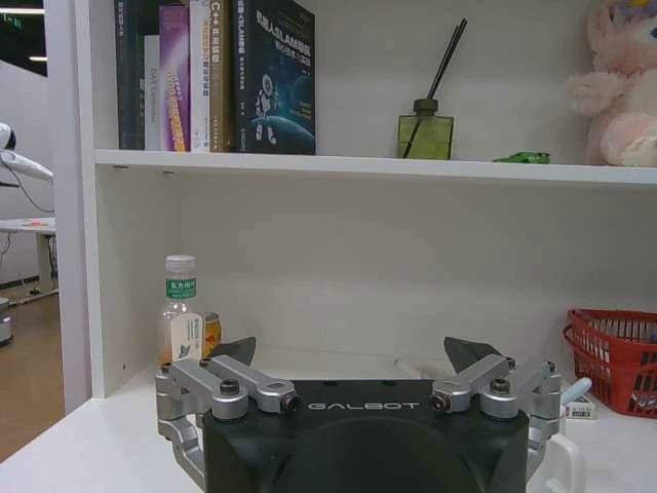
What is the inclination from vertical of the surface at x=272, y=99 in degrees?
4
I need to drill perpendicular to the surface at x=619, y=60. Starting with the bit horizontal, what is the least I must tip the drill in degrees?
8
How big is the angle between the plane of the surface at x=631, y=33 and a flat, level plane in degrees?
70
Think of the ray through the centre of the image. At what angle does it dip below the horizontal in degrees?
7
